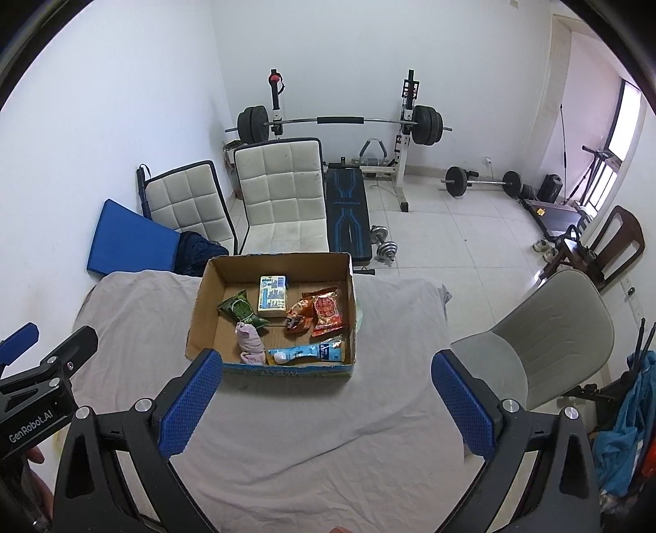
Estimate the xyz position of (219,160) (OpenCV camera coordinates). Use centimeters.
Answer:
(-86.4, -92.7, 175.1)

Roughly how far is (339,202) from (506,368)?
144.5cm

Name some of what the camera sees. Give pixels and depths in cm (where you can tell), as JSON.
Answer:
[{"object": "cardboard box", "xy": [201, 304], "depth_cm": 51.4}, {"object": "pale carton", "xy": [272, 296], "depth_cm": 57.2}, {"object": "beige chair", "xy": [550, 340]}, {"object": "light blue wrapper", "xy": [306, 353], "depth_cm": 50.8}, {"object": "barbell rack", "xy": [340, 120], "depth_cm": 156.5}, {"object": "cloth-covered table", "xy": [394, 328], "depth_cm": 56.5}]

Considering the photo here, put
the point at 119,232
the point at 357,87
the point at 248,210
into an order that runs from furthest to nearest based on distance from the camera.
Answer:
the point at 357,87 → the point at 248,210 → the point at 119,232

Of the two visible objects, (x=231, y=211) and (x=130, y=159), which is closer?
(x=130, y=159)

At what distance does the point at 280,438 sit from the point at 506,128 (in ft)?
9.167

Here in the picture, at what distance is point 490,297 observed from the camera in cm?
141.8

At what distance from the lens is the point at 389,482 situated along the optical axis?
360mm

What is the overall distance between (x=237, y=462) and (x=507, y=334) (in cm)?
98.9

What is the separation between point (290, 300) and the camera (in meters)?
0.614

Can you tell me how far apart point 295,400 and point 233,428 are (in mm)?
152

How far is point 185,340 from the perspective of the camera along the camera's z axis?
556mm

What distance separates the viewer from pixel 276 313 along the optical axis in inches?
22.48

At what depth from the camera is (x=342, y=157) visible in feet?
6.831

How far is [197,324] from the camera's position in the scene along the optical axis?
485mm

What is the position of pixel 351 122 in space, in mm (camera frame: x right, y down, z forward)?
(175, -1102, 1568)

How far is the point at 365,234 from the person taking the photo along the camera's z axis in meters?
1.599

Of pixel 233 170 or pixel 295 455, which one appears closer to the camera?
pixel 295 455
